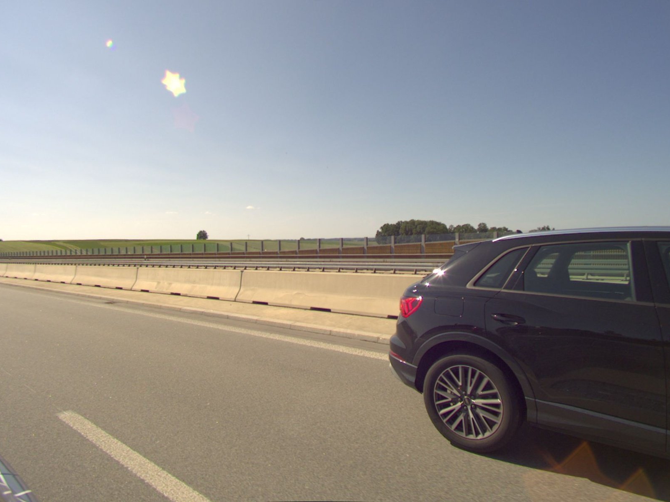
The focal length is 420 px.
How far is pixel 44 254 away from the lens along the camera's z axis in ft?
219

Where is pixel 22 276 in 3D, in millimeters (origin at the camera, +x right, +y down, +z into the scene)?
(-18129, 1431, 23582)

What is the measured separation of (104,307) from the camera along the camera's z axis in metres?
12.1

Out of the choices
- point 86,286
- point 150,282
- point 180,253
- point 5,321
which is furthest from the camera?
point 180,253

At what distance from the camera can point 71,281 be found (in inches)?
731

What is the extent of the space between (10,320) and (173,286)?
4315mm

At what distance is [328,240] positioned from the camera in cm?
487

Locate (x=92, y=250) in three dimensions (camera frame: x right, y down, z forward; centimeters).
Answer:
(-3210, -1, 5414)

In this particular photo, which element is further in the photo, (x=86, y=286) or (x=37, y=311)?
(x=86, y=286)

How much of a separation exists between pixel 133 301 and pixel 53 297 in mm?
5283

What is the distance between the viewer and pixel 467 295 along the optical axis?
385cm

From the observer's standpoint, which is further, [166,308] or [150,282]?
[150,282]

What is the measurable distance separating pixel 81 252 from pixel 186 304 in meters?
55.3

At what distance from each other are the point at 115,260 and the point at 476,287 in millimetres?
53057

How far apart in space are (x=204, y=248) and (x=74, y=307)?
84.3ft

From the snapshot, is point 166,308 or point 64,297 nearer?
point 166,308

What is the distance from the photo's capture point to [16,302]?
1359cm

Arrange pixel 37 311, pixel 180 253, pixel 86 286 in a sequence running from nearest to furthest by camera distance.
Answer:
1. pixel 37 311
2. pixel 86 286
3. pixel 180 253

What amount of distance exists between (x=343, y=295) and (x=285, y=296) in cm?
628

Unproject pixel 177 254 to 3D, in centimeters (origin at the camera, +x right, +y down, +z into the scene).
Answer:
(-1561, 39, 4078)

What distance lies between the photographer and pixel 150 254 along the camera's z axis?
43906 millimetres

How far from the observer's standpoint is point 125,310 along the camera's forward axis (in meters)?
11.3

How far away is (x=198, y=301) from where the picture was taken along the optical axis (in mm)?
11333
